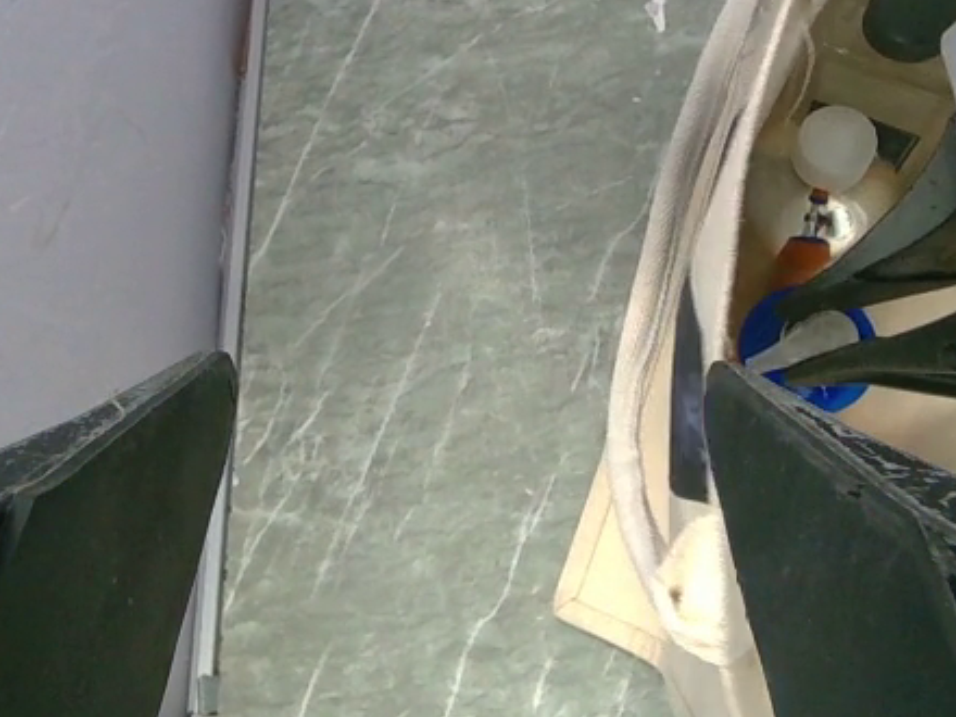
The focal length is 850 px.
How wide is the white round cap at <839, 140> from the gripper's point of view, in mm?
roughly 30 millimeters

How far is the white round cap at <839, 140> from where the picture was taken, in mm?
roughly 339 millimeters

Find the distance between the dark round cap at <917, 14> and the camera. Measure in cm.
roughly 33.6 centimeters

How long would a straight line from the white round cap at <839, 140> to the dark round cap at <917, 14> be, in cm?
roughly 5.9 centimeters

